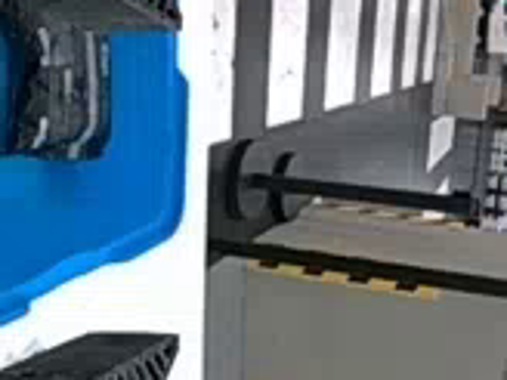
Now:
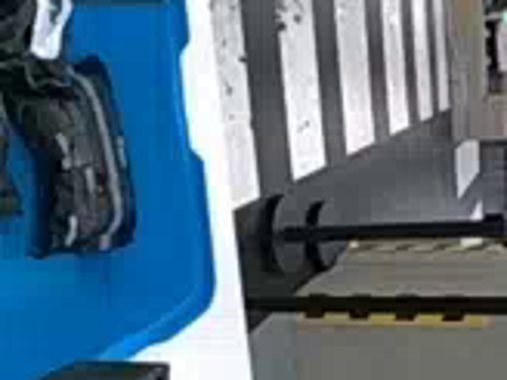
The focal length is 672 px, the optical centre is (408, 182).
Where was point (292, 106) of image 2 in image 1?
[276, 52]
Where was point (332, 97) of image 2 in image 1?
[318, 50]
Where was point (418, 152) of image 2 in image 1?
[395, 120]
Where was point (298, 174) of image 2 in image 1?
[272, 122]
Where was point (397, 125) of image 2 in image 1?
[378, 89]
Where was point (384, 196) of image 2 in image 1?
[355, 157]
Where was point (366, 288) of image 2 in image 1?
[323, 246]
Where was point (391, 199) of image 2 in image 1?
[361, 161]
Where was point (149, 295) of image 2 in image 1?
[113, 212]
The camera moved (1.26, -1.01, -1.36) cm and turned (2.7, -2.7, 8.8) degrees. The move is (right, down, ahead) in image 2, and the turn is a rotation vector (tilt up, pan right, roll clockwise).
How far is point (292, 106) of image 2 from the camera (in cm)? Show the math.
In image 1: (276, 52)
Lens distortion: small
With the camera's turn undone = (276, 52) rotated by (-2.7, 2.7, -8.8) degrees = (294, 104)
Shift in x = 294 - 292 = 2 px, too small to triangulate
Depth ≈ 283.5 cm
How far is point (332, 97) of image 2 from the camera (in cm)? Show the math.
In image 1: (318, 50)
Lens distortion: small
With the camera's turn undone = (318, 50) rotated by (-2.7, 2.7, -8.8) degrees = (334, 96)
Shift in x = 334 - 332 = 2 px, too small to triangulate
Depth ≈ 333.5 cm
